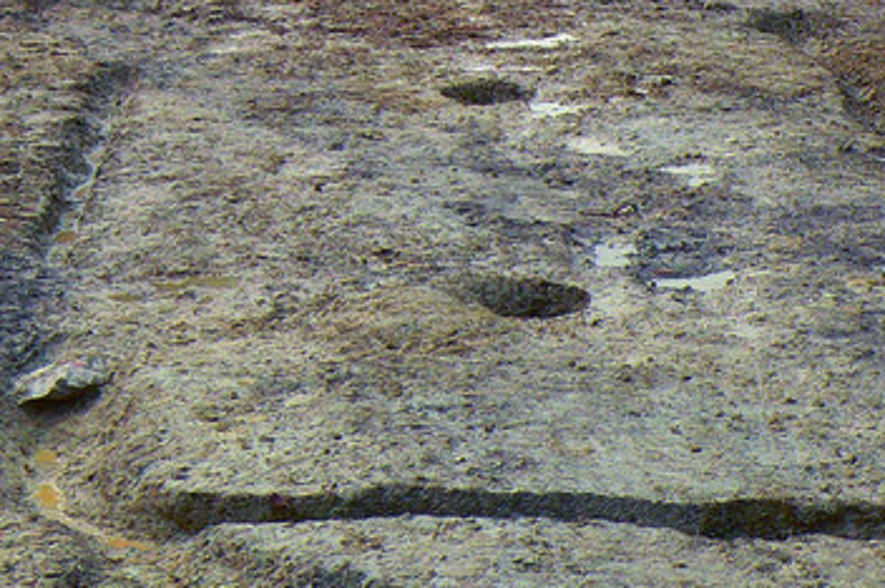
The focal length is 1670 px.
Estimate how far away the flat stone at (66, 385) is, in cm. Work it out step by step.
Edge pixels: (13, 398), (106, 367)
Physical span ≈ 22.3 cm
Span in pixels = √((106 − 13)² + (398 − 367)²) = 98 px
Distance from the camera = focal length × physical span / span in pixels = 1670 × 22.3 / 98 = 380.0 cm
